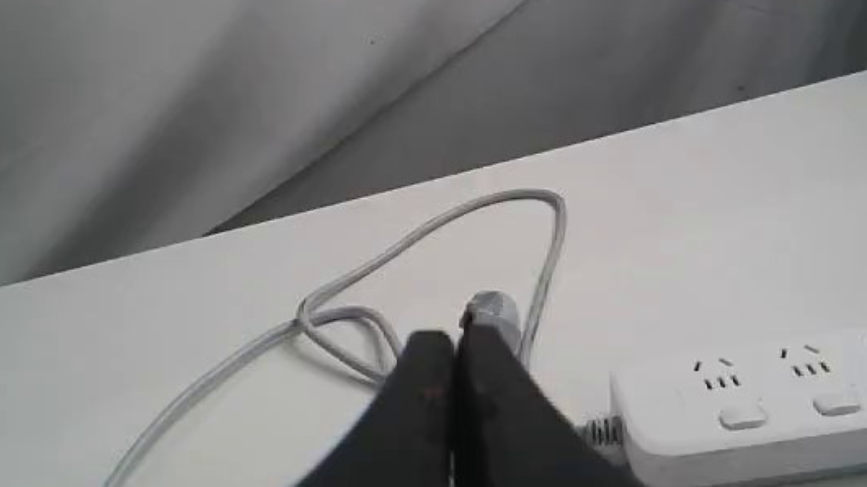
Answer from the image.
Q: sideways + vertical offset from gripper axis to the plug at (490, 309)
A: right: 0.9 in, down: 5.8 in
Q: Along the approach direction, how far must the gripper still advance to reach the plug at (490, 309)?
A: 12.3 in
